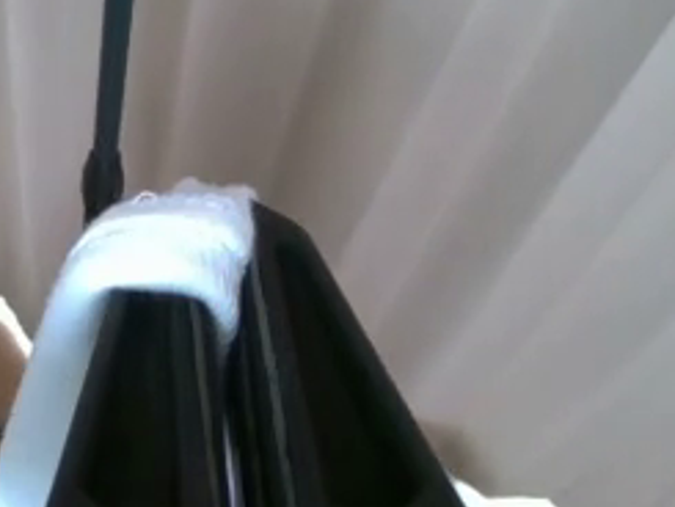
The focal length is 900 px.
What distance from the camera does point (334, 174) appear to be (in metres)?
1.05

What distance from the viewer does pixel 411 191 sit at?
103.1cm

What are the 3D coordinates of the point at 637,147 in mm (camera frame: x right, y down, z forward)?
(267, -97, 898)

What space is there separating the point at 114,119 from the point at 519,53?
403mm

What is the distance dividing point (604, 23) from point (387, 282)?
1.482 feet

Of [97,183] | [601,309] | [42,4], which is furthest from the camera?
[601,309]

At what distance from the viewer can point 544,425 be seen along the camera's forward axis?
1297 mm

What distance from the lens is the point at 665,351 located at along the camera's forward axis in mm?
1113

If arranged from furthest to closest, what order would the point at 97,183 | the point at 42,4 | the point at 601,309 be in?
1. the point at 601,309
2. the point at 42,4
3. the point at 97,183

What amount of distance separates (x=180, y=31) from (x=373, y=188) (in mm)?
279

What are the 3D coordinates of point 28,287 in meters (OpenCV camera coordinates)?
(-0.476, 0.052, 1.334)

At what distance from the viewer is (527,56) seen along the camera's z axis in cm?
87.2

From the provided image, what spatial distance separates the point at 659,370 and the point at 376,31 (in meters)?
0.54

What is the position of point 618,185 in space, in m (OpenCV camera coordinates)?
(0.262, -0.065, 0.938)

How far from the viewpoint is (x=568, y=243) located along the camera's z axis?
39.85 inches

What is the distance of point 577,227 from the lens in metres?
0.99

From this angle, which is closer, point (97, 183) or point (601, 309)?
point (97, 183)

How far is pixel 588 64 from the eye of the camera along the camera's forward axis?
851 millimetres

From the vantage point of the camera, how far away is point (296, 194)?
1110mm

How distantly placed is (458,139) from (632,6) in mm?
216

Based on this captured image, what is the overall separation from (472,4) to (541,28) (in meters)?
0.06
